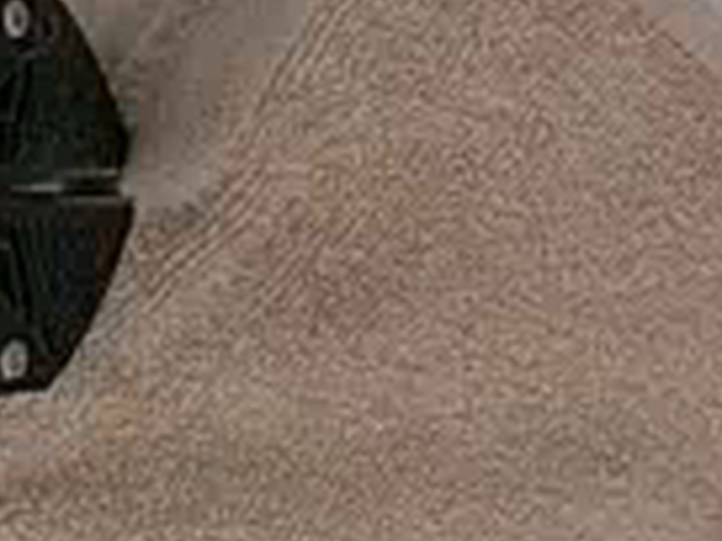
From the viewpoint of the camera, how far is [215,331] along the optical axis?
21.8 cm

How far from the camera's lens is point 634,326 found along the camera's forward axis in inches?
9.53

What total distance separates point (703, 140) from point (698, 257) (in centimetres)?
2.8

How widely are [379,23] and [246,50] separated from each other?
0.023 metres

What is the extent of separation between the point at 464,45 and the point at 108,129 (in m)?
0.062

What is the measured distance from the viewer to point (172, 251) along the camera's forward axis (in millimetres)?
208

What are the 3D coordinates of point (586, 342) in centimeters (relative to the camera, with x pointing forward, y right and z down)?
(24.3, 4.8, 1.5)

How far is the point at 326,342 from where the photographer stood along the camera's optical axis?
22.7 cm

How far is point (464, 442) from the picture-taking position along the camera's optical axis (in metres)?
0.250

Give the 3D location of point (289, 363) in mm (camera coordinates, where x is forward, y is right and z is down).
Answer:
(227, -13, 17)

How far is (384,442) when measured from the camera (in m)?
0.244

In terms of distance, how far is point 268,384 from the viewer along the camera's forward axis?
0.228m

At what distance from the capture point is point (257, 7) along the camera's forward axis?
19.6 centimetres

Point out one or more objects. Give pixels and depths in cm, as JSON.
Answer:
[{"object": "towel", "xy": [570, 289], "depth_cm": 23.4}]
